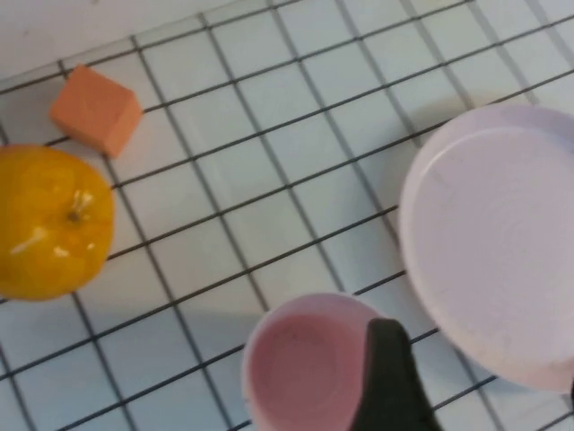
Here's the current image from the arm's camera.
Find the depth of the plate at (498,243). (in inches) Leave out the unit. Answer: 14.4
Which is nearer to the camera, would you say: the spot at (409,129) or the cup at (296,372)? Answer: cup at (296,372)
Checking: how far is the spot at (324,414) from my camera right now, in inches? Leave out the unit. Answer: 12.6
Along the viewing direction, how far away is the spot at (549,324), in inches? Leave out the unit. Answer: 14.1
